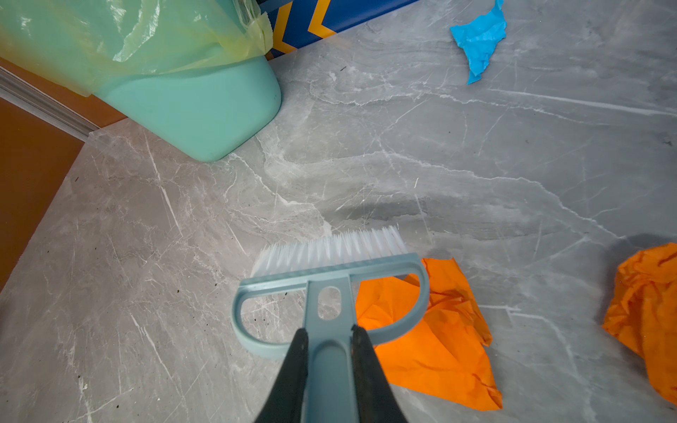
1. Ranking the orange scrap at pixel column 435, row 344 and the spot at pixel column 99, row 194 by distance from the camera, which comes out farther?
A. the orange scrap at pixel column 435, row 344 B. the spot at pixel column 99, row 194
B
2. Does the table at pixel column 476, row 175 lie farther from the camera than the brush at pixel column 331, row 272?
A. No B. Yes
B
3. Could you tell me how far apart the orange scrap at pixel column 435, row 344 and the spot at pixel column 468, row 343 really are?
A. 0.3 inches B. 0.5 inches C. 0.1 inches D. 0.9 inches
D
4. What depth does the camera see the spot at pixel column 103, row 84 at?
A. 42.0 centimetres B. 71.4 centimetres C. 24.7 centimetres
C
